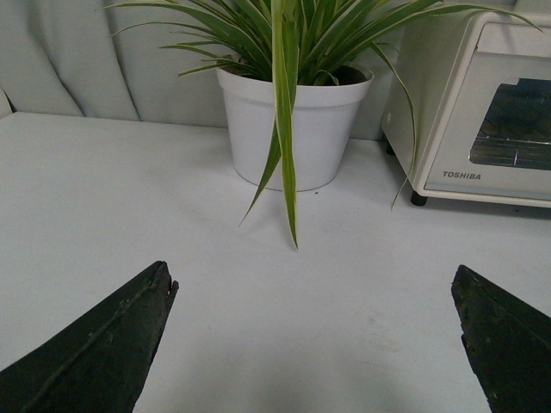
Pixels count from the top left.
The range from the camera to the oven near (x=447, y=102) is 31.2 centimeters.
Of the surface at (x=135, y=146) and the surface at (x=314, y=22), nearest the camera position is the surface at (x=314, y=22).
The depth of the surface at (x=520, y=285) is 30.6 centimeters.
